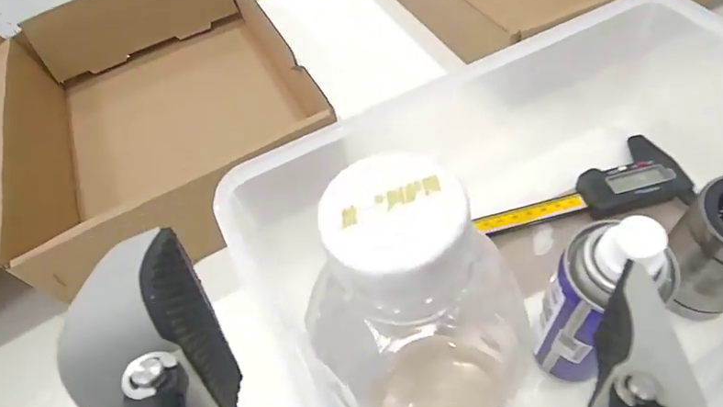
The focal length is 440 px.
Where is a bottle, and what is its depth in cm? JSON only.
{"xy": [582, 285], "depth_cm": 16.0}
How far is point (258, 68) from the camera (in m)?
0.427
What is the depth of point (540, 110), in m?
0.293
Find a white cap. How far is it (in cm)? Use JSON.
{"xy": [639, 238], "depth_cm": 14.5}
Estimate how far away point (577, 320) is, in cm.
17.4
